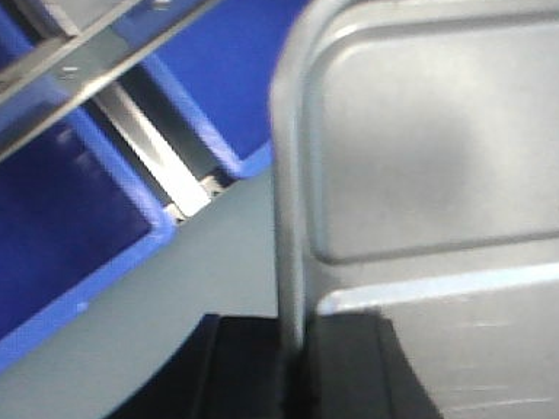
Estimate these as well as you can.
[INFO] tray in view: 1
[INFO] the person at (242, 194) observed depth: not in this picture
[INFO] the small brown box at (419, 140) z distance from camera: no small brown box in this image
